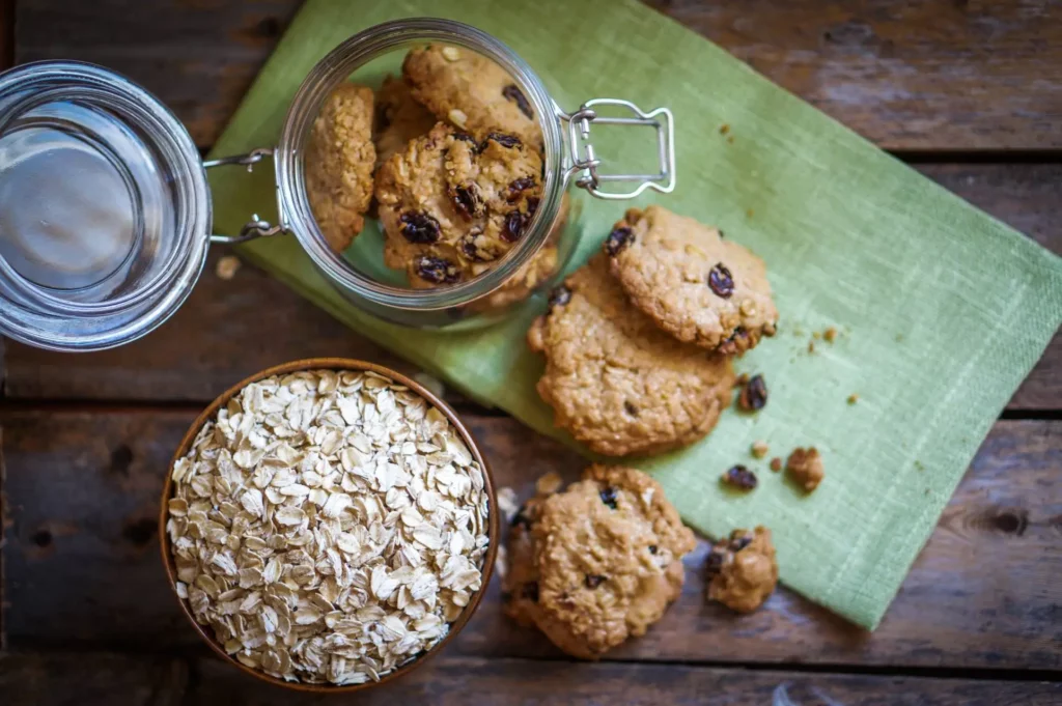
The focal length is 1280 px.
gripper aperture needed for the broken cookie piece located at [743, 569]? Roughly is fine.
about 0.03 meters
Width across the oats in bowl located at [328, 526], please. Roughly is fine.
about 0.11 meters
width of the wire bail clasp located at [591, 161]? Roughly is fine.
about 0.04 meters
Hey, how wide's the jar glass wall? Roughly is fine.
about 0.10 meters
In the real world, how wide is the wooden bowl located at [330, 367]? Roughly is fine.
about 0.12 meters
How far does the wooden bowl located at [330, 367] sit from the golden brown cookie located at [623, 370]? Roughly is fine.
about 0.11 meters
